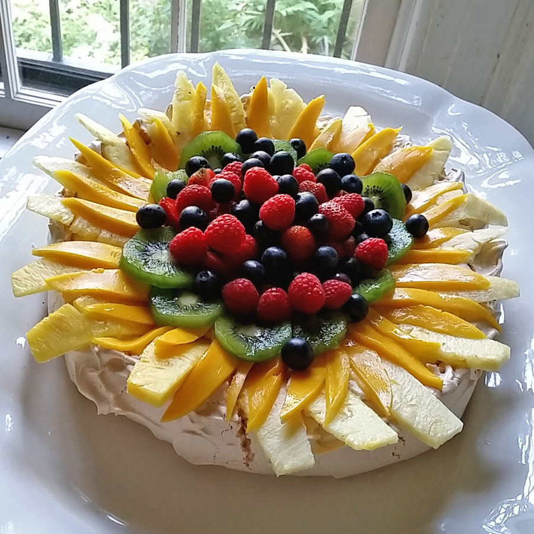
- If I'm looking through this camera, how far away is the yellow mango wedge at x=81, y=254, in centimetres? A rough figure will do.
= 60
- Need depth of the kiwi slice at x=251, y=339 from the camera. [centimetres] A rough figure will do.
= 57
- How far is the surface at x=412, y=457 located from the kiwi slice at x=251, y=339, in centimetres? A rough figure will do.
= 12
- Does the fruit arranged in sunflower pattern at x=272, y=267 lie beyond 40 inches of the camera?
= nope
